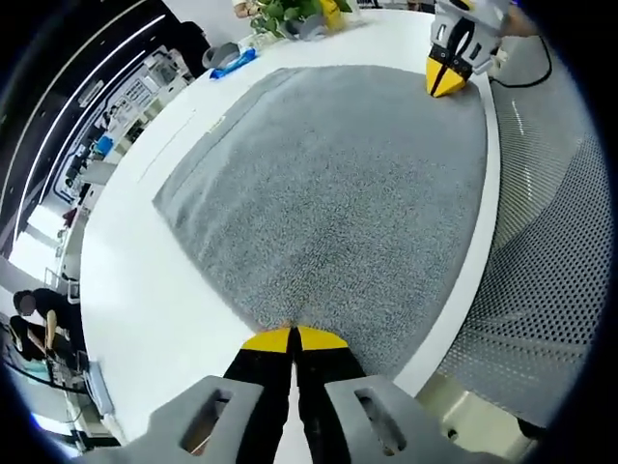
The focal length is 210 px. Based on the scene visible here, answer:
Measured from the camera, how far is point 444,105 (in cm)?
14.9

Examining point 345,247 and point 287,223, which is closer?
point 345,247

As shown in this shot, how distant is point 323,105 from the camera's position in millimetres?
203

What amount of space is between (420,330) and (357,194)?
0.101 metres

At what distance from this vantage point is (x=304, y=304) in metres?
0.125

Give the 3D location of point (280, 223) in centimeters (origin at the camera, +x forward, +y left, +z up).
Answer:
(15.6, 1.6, 0.9)

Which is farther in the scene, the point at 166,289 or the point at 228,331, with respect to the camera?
the point at 166,289

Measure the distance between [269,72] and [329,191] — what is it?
37.3cm

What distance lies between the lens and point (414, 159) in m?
0.139

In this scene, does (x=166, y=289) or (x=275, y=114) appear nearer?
(x=166, y=289)

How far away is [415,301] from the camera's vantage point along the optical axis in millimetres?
102

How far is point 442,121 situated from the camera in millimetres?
143

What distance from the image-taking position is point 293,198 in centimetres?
16.1

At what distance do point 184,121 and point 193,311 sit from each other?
0.465 meters

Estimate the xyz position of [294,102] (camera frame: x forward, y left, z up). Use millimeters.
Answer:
(228, 9, 173)

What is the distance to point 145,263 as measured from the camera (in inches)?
8.32

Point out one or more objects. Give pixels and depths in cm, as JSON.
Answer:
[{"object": "grey towel", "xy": [338, 184], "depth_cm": 15.2}, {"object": "white table", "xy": [145, 290], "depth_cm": 19.2}]

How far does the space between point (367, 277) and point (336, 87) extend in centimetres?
24.1
